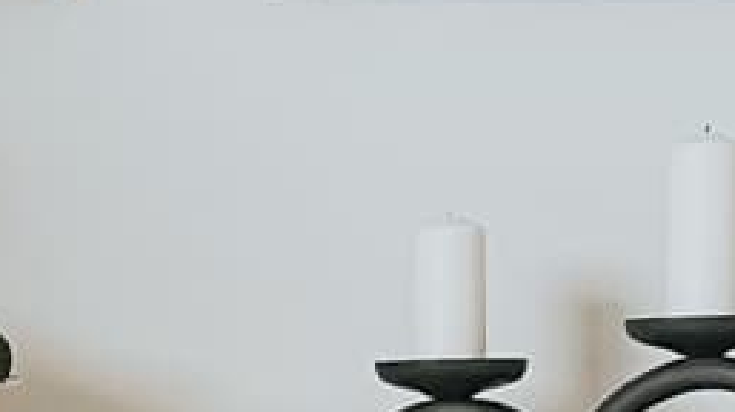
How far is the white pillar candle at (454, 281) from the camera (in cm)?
213.7
